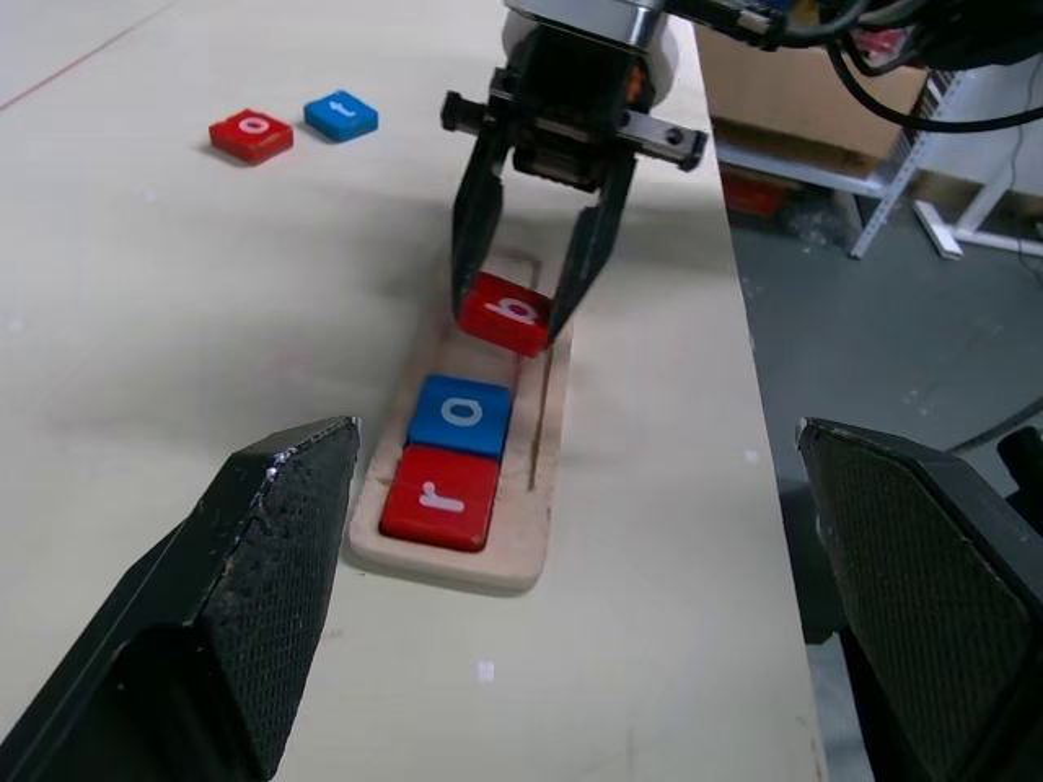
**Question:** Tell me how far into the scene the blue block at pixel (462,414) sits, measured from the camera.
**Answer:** ~0.234 meters

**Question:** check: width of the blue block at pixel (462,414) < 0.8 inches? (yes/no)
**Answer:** no

